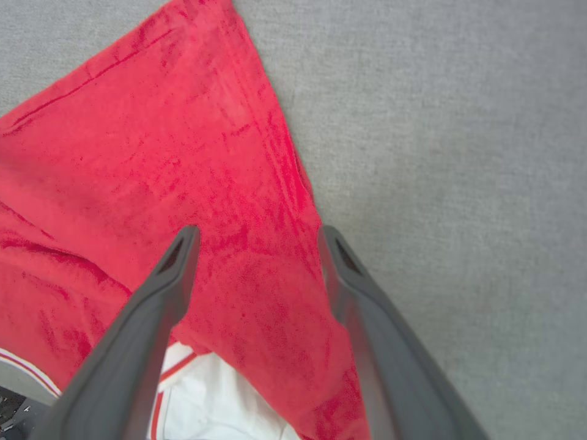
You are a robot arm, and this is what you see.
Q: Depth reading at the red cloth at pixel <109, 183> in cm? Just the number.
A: 18.8
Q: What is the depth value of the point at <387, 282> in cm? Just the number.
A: 18.1
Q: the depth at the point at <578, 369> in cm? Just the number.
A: 17.7
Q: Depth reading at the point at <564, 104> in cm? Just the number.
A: 18.2
